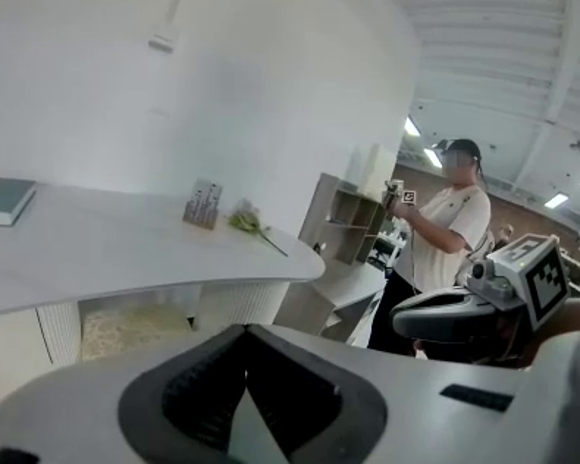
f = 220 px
Input: If I'm looking through this camera, how far away is point 373,209 in cm? A rough figure will do. Tell me briefly.
Output: It's roughly 171 centimetres from the lens.
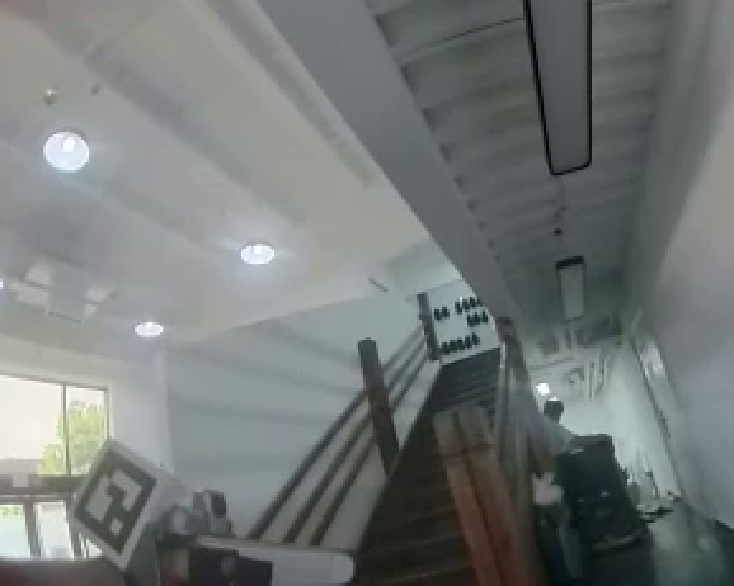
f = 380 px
Input: If I'm looking through this camera, how far away is point 600,199 in cm? A rough figure will do. Tell me briefly.
Output: It's roughly 229 centimetres from the lens.
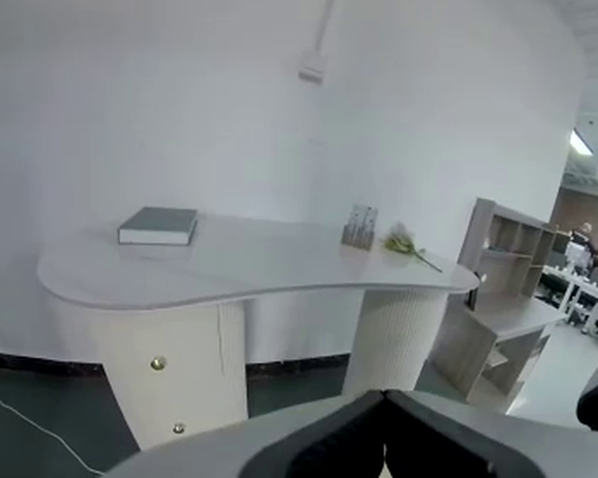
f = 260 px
Input: If I'm looking through this camera, how far away is point 213,50 in cm? A rough figure will do. Tell me briefly.
Output: It's roughly 84 centimetres from the lens.
